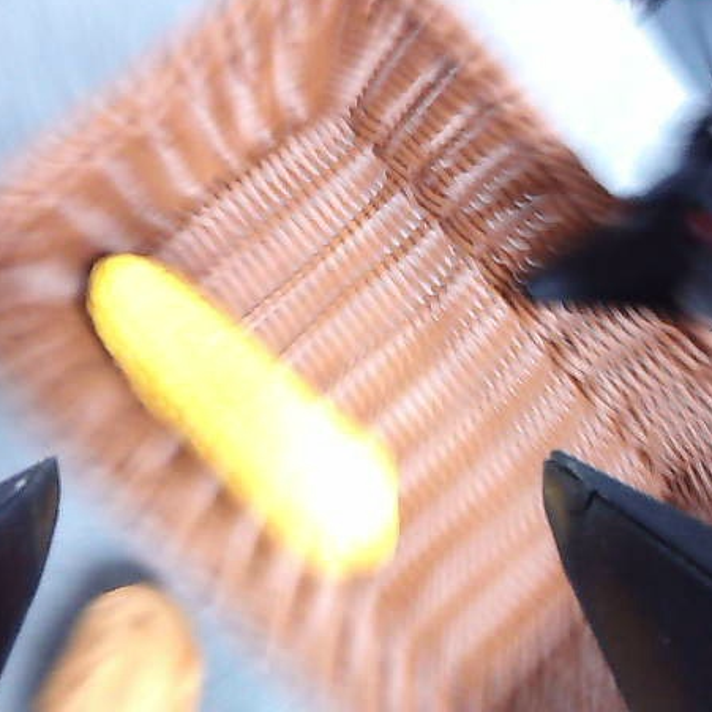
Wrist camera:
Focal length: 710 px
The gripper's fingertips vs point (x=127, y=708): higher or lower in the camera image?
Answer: higher
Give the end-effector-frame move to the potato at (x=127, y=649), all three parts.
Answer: left by 6.8 cm, down by 14.0 cm, forward by 10.3 cm
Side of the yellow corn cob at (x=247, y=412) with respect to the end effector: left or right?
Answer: left
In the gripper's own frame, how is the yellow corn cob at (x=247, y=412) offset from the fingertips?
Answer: left by 2.2 cm, down by 5.6 cm, forward by 13.8 cm
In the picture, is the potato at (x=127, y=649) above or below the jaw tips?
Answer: below
